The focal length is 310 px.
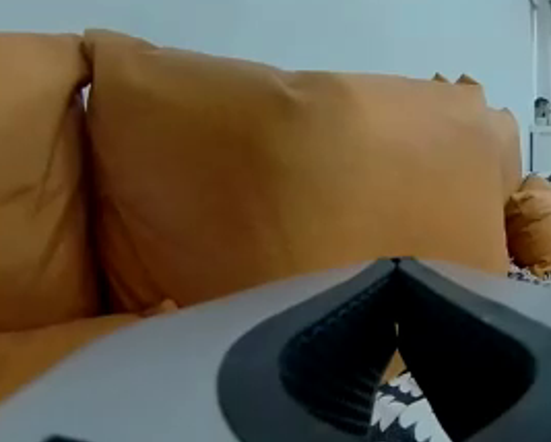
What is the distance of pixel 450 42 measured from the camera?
2.627 ft

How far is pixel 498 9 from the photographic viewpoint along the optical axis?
1060 mm

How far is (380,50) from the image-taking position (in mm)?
605

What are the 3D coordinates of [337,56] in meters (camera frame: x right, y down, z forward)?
(0.104, -0.309, 0.540)

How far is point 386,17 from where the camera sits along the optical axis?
59.8cm

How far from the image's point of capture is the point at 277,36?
0.46m

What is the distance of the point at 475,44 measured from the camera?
0.92 m

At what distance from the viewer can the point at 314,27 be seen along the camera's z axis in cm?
49.5

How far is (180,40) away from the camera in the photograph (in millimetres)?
385

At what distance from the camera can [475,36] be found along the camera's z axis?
91.9cm
